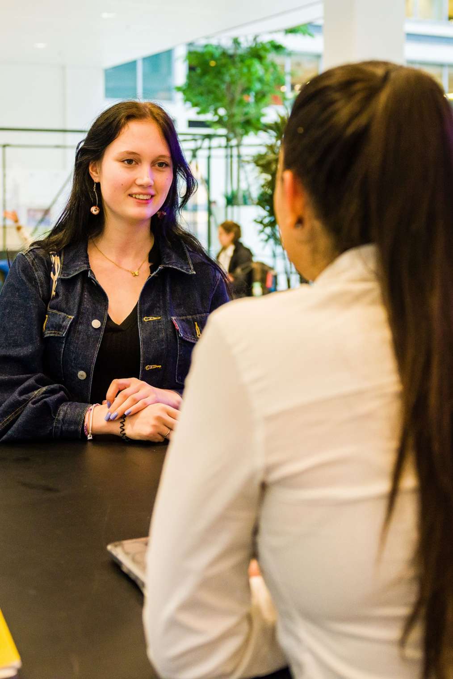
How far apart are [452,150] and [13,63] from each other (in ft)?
42.4

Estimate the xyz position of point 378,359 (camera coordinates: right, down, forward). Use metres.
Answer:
(0.13, 0.02, 0.64)

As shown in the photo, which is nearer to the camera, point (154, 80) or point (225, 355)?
point (225, 355)

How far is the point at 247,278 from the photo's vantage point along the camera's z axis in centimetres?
735

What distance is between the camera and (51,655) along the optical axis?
78 centimetres

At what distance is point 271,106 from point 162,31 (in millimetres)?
3239

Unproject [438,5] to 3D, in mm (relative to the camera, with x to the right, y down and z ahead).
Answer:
(2226, -3499, 8047)

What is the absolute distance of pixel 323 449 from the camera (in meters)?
0.62

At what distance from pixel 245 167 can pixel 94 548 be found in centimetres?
853

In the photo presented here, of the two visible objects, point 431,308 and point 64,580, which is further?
point 64,580

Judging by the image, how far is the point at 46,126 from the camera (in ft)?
42.2

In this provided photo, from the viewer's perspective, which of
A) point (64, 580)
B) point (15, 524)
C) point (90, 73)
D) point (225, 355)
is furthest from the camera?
point (90, 73)

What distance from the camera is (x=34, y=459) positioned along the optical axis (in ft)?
4.91

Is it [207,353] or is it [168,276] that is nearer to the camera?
[207,353]

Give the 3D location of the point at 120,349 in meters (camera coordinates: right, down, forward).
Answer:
(-0.25, 0.02, 1.78)

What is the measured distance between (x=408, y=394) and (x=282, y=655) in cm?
30

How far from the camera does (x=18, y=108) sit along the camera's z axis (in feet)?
41.3

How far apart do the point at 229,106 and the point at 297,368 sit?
34.9ft

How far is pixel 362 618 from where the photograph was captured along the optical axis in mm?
636

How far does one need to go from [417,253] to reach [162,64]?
14.3 meters

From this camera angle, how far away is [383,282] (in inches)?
25.8

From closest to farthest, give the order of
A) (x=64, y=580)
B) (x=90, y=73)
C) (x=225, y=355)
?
(x=225, y=355) < (x=64, y=580) < (x=90, y=73)

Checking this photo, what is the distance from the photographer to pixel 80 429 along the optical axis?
163 cm
